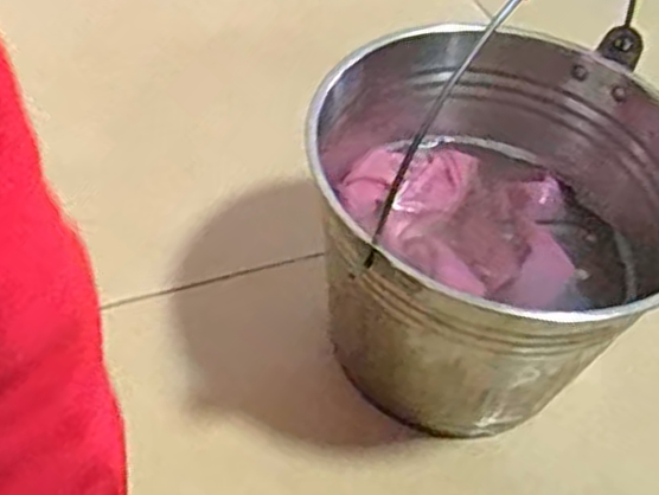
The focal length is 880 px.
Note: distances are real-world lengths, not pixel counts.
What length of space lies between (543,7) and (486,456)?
0.312 meters

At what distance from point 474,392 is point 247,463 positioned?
16.0 centimetres

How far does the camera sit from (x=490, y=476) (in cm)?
63.1

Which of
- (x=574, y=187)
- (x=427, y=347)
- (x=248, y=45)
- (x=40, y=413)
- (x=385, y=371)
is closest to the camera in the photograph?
(x=40, y=413)

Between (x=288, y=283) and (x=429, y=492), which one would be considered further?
(x=288, y=283)

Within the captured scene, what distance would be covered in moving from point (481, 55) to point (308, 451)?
0.309 m

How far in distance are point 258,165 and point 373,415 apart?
15.89 inches

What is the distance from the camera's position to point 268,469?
603mm

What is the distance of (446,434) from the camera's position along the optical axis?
24.77 inches

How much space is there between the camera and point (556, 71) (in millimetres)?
628

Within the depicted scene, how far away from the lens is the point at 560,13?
1.967ft

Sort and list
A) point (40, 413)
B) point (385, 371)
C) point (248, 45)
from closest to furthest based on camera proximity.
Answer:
1. point (40, 413)
2. point (385, 371)
3. point (248, 45)

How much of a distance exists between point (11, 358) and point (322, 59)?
0.696 m

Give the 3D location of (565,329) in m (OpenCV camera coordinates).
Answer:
(0.124, 0.043, 0.485)

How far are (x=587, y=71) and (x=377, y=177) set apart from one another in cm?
15.9

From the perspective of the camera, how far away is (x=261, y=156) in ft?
3.180

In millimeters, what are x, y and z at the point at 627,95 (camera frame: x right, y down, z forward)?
(197, -102, 602)

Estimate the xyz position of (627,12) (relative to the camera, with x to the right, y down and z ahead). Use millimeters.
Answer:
(195, -155, 591)

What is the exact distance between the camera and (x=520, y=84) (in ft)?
2.122

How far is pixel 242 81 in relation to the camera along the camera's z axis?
956mm

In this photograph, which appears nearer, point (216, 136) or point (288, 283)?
point (288, 283)

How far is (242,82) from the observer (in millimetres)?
957

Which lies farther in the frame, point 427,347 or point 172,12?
point 172,12
